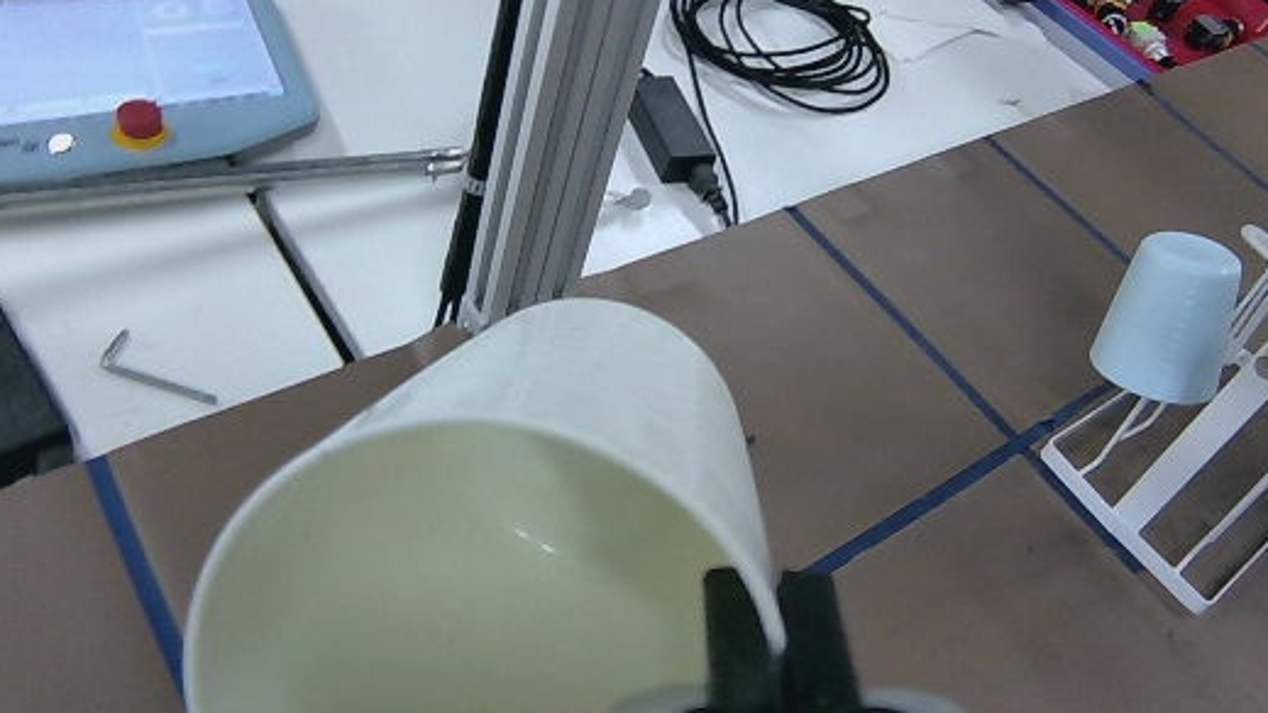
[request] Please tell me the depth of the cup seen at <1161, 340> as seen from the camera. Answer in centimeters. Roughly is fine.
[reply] 67
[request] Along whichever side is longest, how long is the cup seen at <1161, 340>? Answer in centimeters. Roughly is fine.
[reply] 10
